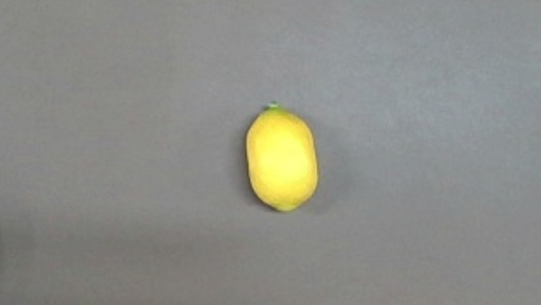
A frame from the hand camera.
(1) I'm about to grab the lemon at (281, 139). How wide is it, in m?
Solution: I'd put it at 0.058 m.
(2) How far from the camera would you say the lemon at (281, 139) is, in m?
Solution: I'd say 0.566 m.
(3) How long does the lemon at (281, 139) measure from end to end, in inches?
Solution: It comes to about 3.6 in.
